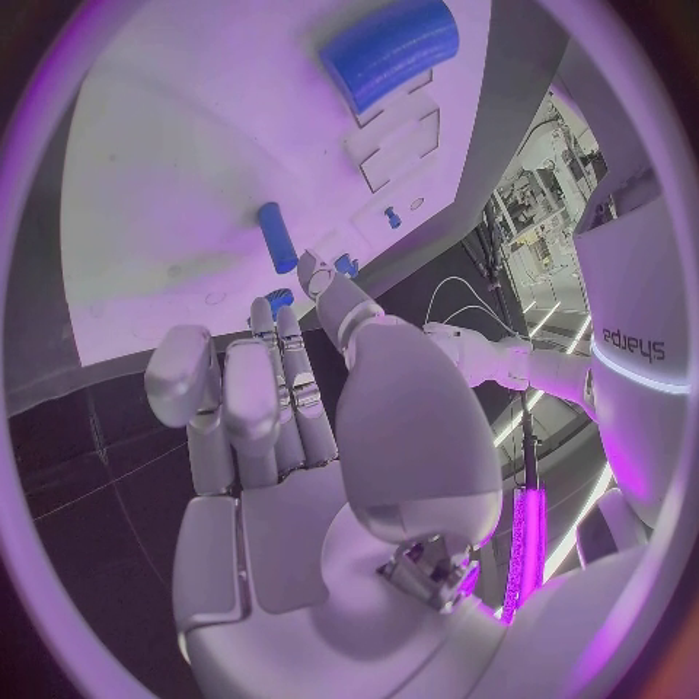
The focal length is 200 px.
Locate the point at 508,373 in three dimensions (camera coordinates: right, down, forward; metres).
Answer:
(0.452, 0.054, 0.419)

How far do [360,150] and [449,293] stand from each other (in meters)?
0.683

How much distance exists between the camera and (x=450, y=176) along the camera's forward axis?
0.200 metres

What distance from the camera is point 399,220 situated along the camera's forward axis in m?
0.201

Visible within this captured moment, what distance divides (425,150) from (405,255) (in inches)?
13.29

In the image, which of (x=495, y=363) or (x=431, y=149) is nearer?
(x=431, y=149)

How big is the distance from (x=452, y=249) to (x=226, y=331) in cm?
75.8

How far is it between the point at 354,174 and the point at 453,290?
66.4 centimetres

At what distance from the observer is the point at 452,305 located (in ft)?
2.185

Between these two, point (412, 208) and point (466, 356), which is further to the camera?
point (466, 356)

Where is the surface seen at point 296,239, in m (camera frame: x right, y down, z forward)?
(-0.046, -0.087, 0.181)

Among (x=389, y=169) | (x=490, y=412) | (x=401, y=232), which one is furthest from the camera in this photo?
(x=490, y=412)

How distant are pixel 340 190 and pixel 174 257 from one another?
0.139 meters

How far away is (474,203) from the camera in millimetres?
329

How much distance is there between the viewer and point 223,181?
0.286ft

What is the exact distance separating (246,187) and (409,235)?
31.0cm

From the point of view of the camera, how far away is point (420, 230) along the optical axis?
335 millimetres

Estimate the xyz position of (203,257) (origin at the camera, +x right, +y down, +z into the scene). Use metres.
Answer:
(-0.110, -0.058, 0.126)

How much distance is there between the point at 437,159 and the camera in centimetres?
15.7

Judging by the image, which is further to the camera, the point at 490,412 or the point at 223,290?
the point at 490,412

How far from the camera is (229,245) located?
0.135 m

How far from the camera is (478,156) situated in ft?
0.583

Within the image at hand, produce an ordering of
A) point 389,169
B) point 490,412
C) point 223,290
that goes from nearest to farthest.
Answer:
1. point 389,169
2. point 223,290
3. point 490,412
